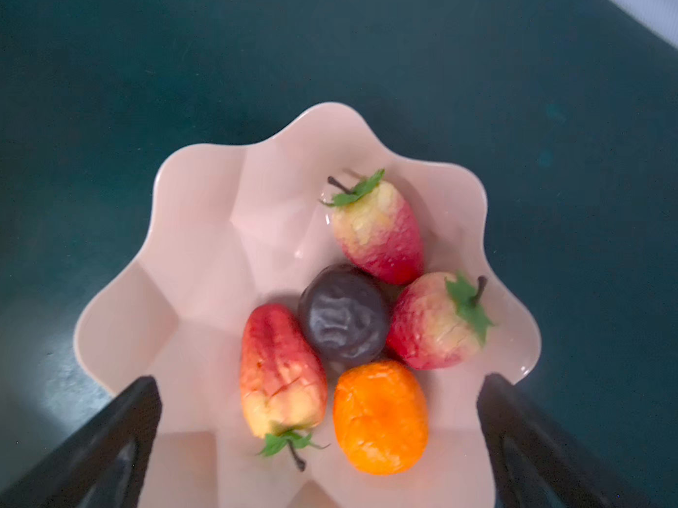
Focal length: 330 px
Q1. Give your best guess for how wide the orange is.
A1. around 5.8 centimeters

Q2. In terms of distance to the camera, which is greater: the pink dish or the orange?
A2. the pink dish

